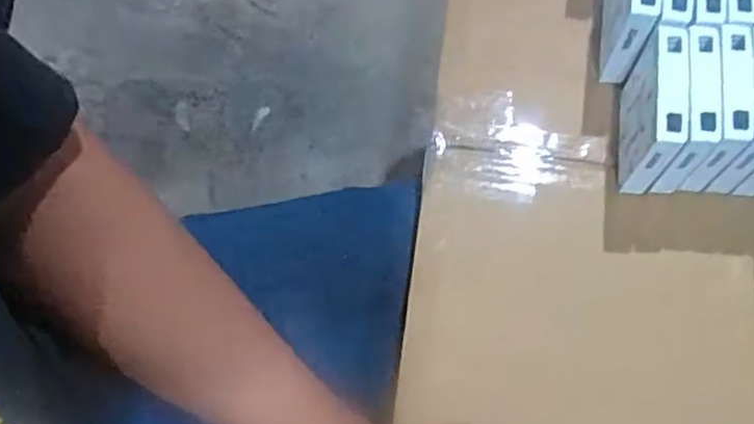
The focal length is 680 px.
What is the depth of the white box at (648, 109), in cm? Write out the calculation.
Opposite edges: (652, 35), (652, 185)
Physical size ≈ 10.8 cm
Apparent size = 185 - 35 = 150 px
Depth = focal length × physical size / apparent size = 680 × 10.8 / 150 = 49.0 cm
